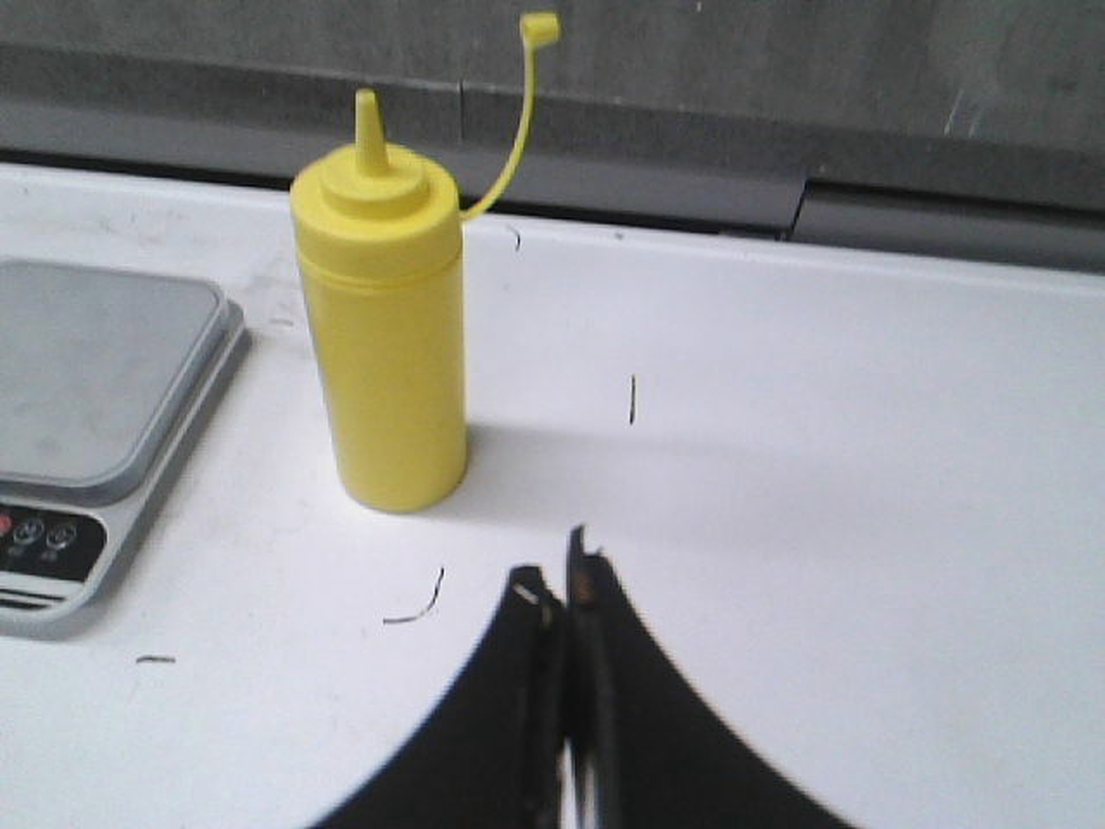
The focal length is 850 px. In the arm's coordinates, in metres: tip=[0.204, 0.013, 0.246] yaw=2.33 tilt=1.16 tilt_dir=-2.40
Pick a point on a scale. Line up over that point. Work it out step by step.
Scale: at (95, 417)
Spot straight below the gripper: below the image
Error right in the image ~ -0.207 m
Error up in the image ~ 0.213 m
Image right, in the arm's axes = (cos(yaw), sin(yaw)) = (cos(2.33), sin(2.33)) = (-0.688, 0.725)
Image up, in the arm's axes = (-sin(yaw), cos(yaw)) = (-0.725, -0.688)
Move = error right * image right + error up * image up = -0.207 * (-0.688, 0.725) + 0.213 * (-0.725, -0.688) = (-0.012, -0.297) m
Goal = tip + move = (0.204, 0.013) + (-0.012, -0.297) = (0.192, -0.284) m
Length of the move = sqrt((-0.012)**2 + (-0.297)**2) = 0.297 m
Already lined up (within 0.02 m)? 0.297 >= 0.02, so no
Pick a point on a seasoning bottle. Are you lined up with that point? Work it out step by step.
Seasoning bottle: at (382, 330)
Spot straight below the gripper: below the image
Error right in the image ~ -0.064 m
Error up in the image ~ 0.186 m
Image right, in the arm's axes = (cos(yaw), sin(yaw)) = (cos(2.33), sin(2.33)) = (-0.688, 0.725)
Image up, in the arm's axes = (-sin(yaw), cos(yaw)) = (-0.725, -0.688)
Move = error right * image right + error up * image up = -0.064 * (-0.688, 0.725) + 0.186 * (-0.725, -0.688) = (-0.091, -0.174) m
Goal = tip + move = (0.204, 0.013) + (-0.091, -0.174) = (0.113, -0.161) m
Length of the move = sqrt((-0.091)**2 + (-0.174)**2) = 0.196 m
Lined up (within 0.02 m)? 0.196 >= 0.02, so no
